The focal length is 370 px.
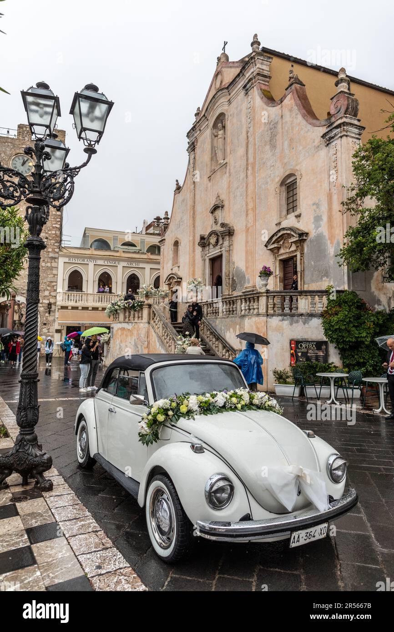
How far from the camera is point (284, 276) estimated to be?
15672 millimetres

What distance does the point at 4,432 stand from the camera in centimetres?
651

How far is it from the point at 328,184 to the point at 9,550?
13.4 m

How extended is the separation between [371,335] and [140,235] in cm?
3278

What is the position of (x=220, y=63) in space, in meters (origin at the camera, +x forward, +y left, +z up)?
(20.81, -1.30, 14.02)

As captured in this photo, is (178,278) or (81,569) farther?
(178,278)

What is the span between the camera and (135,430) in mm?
3580

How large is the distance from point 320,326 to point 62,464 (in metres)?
9.18

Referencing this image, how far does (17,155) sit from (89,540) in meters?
34.6

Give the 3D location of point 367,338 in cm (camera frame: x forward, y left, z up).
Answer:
(1131, -515, -68)

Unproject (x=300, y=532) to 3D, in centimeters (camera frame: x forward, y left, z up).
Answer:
(253, -70, -146)

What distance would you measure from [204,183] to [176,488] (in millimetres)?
21541

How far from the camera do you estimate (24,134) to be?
31.1 meters

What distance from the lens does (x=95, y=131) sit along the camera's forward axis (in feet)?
16.2

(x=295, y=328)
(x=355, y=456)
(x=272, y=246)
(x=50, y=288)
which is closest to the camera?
(x=355, y=456)

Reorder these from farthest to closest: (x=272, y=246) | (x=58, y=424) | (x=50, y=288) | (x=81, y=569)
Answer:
(x=50, y=288), (x=272, y=246), (x=58, y=424), (x=81, y=569)

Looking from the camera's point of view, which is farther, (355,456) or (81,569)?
(355,456)

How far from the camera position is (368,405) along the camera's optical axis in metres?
9.59

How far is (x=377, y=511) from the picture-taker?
11.9 feet

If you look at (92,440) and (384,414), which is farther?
(384,414)

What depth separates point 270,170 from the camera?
53.9 ft

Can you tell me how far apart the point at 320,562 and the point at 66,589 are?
5.87 ft

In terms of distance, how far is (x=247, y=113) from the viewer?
18.1m
